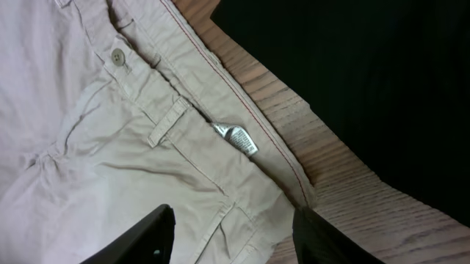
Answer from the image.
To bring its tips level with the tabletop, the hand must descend 11 cm.
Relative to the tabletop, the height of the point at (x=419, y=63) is 2 cm.
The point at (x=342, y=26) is 2 cm above the tabletop.
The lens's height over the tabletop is 19 cm.
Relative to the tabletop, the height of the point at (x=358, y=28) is 2 cm.
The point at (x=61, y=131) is 0 cm above the tabletop.
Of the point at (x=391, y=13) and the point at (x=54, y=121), the point at (x=391, y=13) is higher.
